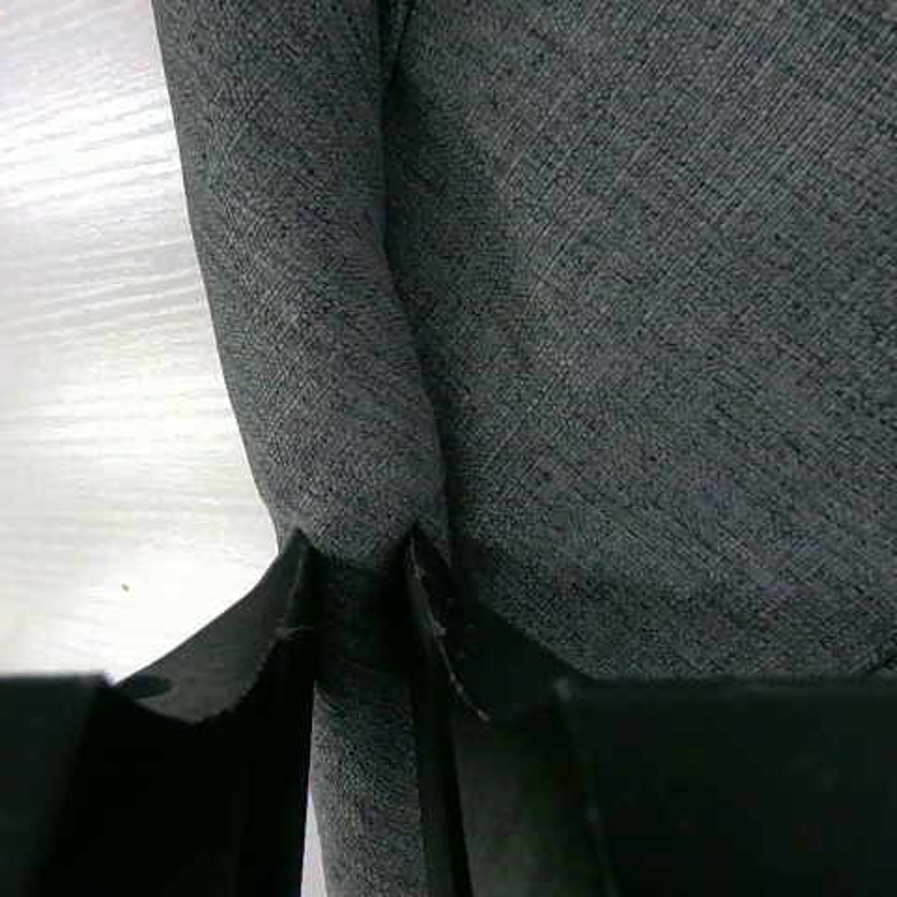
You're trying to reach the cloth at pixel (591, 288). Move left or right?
right

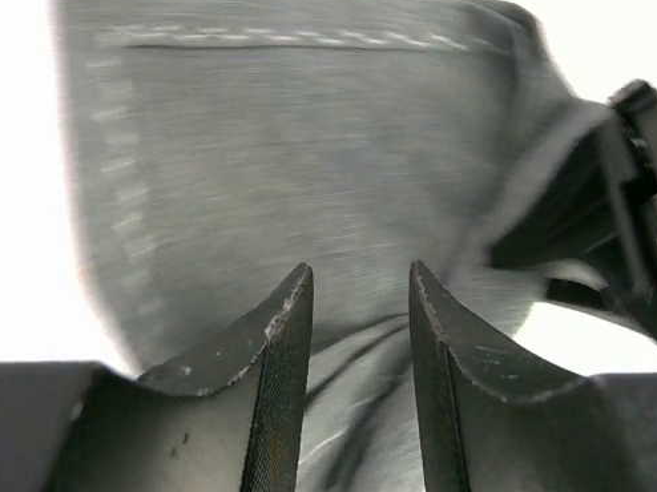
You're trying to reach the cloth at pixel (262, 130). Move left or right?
left

